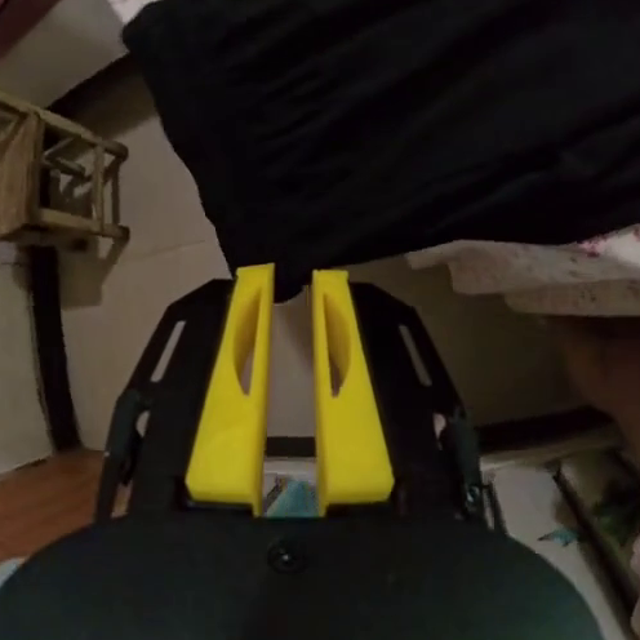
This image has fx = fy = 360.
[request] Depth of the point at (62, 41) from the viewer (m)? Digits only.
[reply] 0.949
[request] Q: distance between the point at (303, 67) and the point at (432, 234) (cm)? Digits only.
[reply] 13.7
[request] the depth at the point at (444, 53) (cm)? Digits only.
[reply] 18.3
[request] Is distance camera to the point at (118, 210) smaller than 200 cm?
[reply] yes
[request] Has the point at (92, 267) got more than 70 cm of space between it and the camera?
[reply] yes
